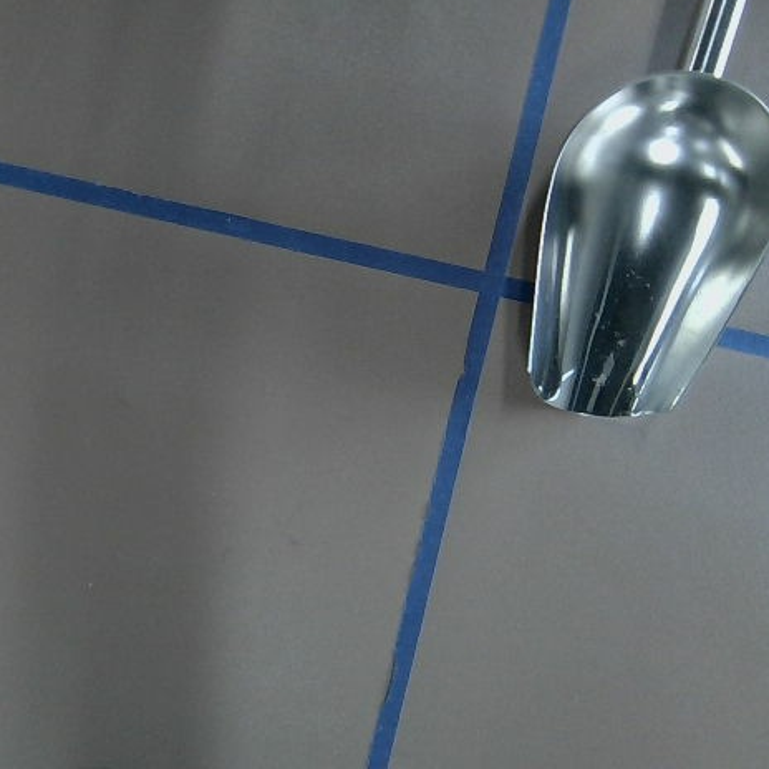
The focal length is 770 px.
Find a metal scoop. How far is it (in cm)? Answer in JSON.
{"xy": [652, 241], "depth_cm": 32.2}
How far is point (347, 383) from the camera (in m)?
0.36
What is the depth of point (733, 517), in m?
0.36
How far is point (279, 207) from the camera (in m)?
0.35
